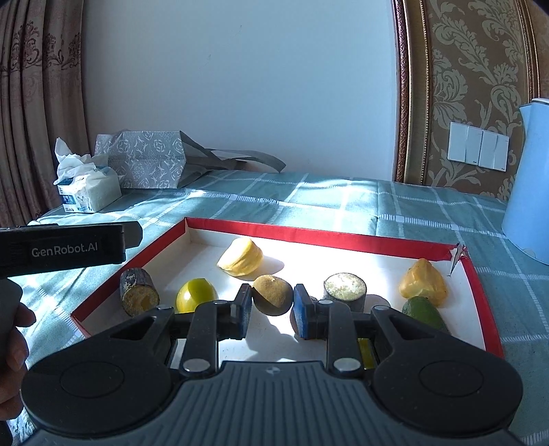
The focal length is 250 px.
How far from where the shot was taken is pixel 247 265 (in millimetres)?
238

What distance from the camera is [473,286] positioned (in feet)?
0.55

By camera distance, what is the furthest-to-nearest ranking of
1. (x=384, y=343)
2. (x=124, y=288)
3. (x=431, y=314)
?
1. (x=124, y=288)
2. (x=431, y=314)
3. (x=384, y=343)

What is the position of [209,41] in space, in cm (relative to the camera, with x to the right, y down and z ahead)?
(-18.9, -56.4, 60.9)

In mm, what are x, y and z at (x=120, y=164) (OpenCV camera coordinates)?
(-346, -146, 503)

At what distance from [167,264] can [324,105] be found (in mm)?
541

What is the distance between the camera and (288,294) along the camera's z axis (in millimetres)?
134

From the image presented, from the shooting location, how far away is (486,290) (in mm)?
196

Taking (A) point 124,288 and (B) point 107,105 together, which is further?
(B) point 107,105

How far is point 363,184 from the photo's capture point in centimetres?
47.7

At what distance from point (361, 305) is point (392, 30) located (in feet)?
2.07

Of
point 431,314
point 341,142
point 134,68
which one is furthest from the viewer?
point 134,68

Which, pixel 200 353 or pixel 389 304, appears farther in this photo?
pixel 389 304

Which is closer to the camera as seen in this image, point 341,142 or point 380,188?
point 380,188

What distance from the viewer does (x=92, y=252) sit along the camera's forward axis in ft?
0.33

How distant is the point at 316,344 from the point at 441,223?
0.932 feet

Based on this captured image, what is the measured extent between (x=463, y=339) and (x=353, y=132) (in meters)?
0.56

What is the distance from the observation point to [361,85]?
53.4 cm

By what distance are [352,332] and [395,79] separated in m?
0.64

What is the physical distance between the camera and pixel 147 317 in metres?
0.08

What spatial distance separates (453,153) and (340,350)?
0.60m

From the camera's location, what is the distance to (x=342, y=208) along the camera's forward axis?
0.39 metres

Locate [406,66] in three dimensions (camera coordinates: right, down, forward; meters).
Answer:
(0.287, -0.344, 0.411)
